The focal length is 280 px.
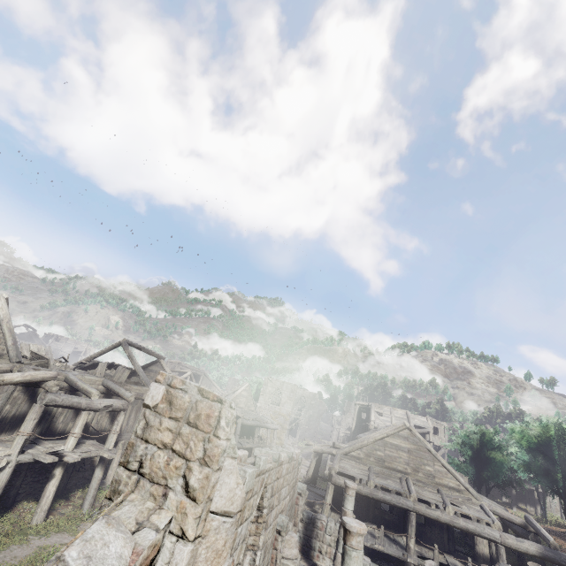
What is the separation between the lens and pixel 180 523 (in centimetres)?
329

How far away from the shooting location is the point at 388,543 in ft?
50.9

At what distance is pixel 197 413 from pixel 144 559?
4.70 feet

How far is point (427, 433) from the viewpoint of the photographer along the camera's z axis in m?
35.5

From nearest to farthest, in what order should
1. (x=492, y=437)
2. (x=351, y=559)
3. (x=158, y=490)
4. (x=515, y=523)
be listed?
(x=158, y=490)
(x=351, y=559)
(x=515, y=523)
(x=492, y=437)

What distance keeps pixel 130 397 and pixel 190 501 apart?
592 inches

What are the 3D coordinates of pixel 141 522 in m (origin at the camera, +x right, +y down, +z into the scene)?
(-1.58, 2.68, 3.18)

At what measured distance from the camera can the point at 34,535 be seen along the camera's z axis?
10773mm

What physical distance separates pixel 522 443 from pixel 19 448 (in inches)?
1332

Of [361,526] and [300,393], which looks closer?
[361,526]

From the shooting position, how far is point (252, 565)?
24.8 ft

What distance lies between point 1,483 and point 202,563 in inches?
489

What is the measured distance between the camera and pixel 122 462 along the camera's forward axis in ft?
12.1

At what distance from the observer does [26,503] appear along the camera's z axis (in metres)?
12.6

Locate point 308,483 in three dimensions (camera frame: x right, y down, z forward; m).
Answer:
(2.04, 16.19, 22.88)

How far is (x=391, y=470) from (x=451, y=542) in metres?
4.33

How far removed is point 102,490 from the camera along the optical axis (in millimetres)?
15516

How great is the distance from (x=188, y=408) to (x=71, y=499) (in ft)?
55.4

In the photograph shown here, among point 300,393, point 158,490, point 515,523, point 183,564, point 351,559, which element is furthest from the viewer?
point 300,393

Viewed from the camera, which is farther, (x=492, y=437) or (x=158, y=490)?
(x=492, y=437)

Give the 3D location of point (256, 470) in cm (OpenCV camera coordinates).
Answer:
(-61, 428, 645)

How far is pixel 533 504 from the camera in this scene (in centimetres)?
3353

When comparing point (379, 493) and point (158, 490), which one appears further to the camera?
point (379, 493)
